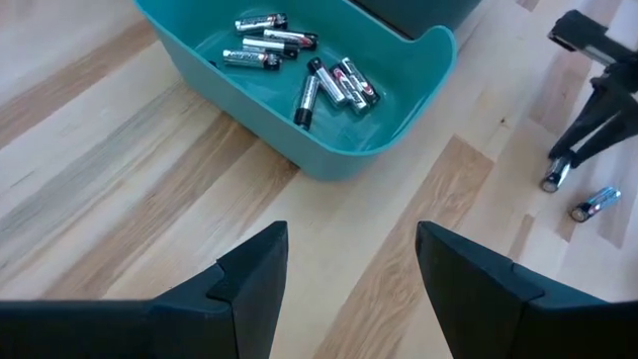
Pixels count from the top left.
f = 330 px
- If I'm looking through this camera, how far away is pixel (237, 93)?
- 20.2 cm
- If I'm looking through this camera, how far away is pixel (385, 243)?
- 25.3 cm
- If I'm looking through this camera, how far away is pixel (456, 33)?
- 35.2 cm
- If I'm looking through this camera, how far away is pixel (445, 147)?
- 29.6 cm
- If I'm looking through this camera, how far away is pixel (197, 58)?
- 20.1 cm
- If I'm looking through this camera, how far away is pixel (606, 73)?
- 26.8 cm
